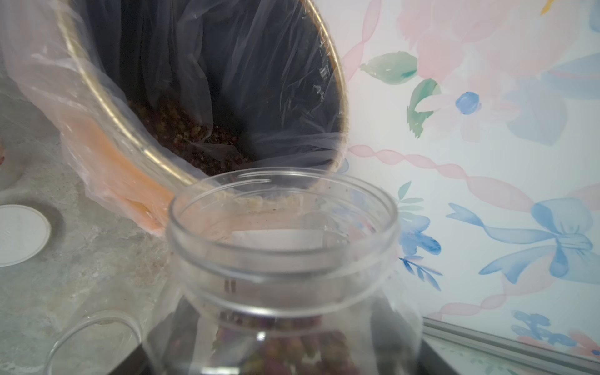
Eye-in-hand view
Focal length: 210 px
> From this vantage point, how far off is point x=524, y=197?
30.5cm
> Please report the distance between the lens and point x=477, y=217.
35.5cm
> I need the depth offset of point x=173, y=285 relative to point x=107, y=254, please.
-17.4cm
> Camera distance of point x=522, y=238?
32.9cm
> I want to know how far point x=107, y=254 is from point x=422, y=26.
51.8cm
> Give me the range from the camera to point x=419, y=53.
30.2cm
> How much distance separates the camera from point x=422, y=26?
28.8cm
